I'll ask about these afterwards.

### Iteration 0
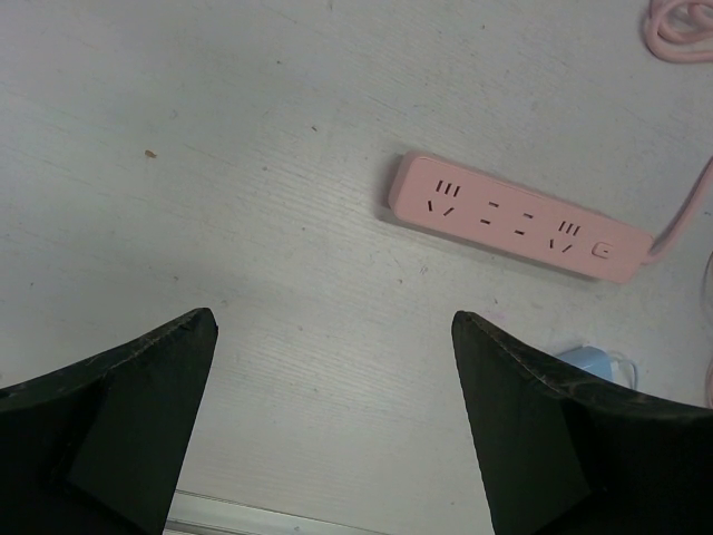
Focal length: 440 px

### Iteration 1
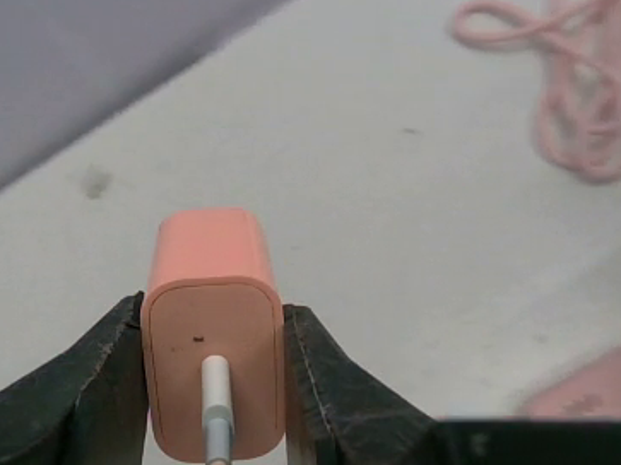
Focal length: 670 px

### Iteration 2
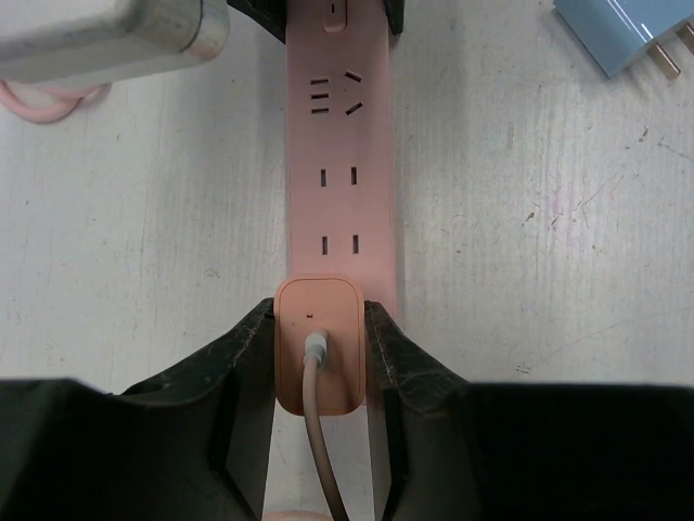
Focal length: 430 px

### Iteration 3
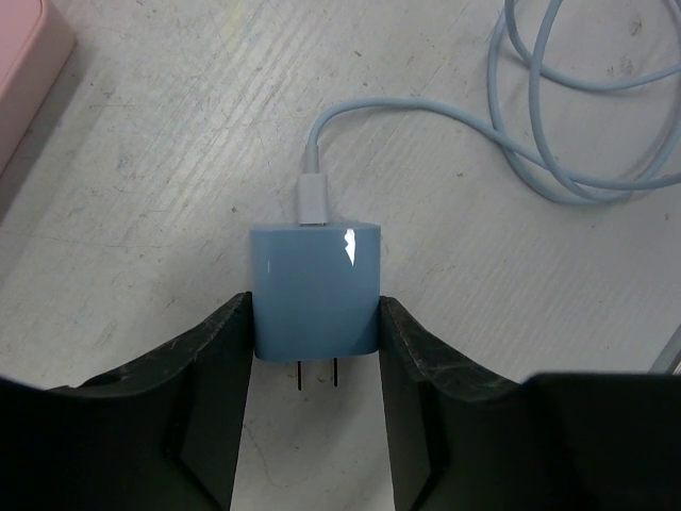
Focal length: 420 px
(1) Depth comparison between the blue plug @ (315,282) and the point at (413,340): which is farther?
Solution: the blue plug @ (315,282)
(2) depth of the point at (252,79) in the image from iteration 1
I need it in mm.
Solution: 580 millimeters
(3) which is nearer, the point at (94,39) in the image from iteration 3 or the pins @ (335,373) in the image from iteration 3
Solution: the point at (94,39) in the image from iteration 3
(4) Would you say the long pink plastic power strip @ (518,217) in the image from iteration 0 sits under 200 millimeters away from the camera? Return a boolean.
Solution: false
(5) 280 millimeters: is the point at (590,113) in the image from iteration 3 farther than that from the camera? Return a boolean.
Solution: false
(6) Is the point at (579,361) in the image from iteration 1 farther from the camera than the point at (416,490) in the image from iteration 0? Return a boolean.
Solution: true
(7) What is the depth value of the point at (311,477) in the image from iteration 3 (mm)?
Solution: 167 millimeters
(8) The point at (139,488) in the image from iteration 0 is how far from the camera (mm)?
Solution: 99 millimeters
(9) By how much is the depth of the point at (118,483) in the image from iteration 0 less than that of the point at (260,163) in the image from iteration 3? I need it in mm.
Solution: 56 millimeters
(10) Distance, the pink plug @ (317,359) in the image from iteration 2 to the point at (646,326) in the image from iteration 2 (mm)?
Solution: 144 millimeters
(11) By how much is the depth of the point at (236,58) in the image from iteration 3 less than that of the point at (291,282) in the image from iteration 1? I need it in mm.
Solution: 366 millimeters
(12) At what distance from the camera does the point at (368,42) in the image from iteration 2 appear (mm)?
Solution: 174 millimeters
